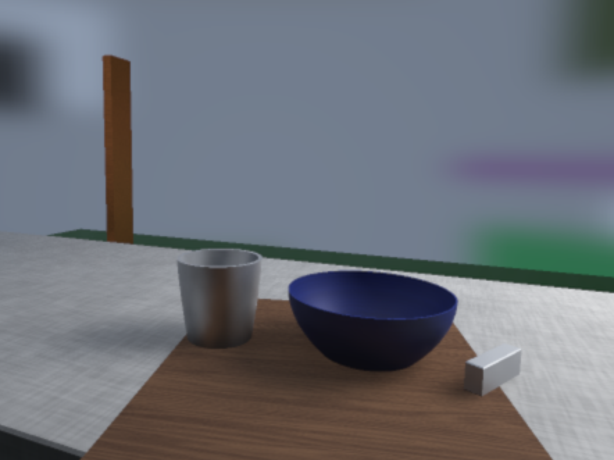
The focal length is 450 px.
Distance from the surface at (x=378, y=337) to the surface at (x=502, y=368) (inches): 3.9
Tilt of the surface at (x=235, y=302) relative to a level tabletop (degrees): 83
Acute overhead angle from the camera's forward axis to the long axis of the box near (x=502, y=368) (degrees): 47
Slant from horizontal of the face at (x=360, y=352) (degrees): 58
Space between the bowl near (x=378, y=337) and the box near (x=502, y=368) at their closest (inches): 1.0
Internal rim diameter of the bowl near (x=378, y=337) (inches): 5.5
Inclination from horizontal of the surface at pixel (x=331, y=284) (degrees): 75
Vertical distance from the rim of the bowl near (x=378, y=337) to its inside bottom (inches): 2.0
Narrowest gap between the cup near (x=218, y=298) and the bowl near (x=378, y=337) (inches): 1.1
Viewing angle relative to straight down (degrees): 81
